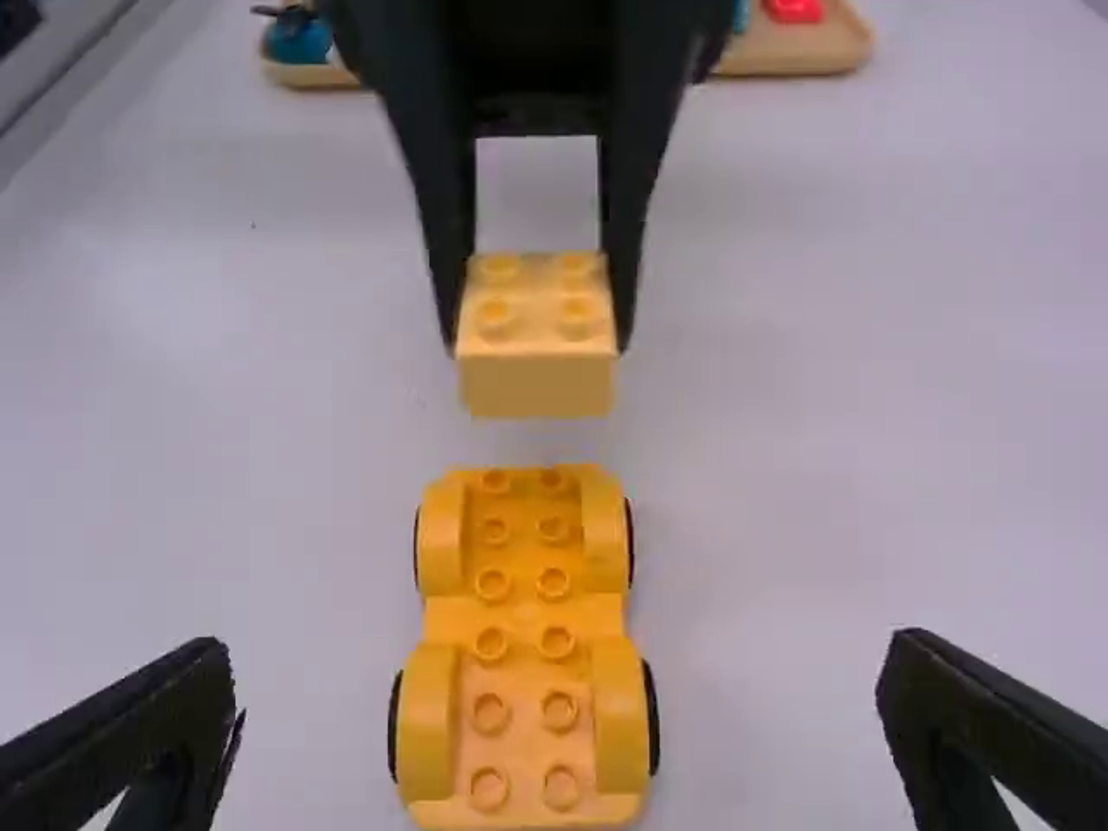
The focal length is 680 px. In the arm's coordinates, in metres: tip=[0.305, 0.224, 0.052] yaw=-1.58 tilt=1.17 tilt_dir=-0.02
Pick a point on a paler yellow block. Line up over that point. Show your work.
Paler yellow block: pixel (537, 354)
Spot straight below the gripper: (557, 793)
Offset right in the image ≈ -0.004 m
Offset up in the image ≈ 0.062 m
Image right, in the arm's axes = (cos(yaw), sin(yaw)) = (cos(-1.58), sin(-1.58)) = (-0.009, -1.000)
Image up, in the arm's axes = (-sin(yaw), cos(yaw)) = (1.000, -0.009)
Move = offset right * image right + offset up * image up = -0.004 * (-0.009, -1.000) + 0.062 * (1.000, -0.009) = (0.062, 0.003) m
New position = tip + move = (0.305, 0.224) + (0.062, 0.003) = (0.367, 0.227) m
Distance to move = sqrt(0.062^2 + 0.003^2) = 0.062 m
Lined up already (within 0.02 m)? 0.062 >= 0.02, so no
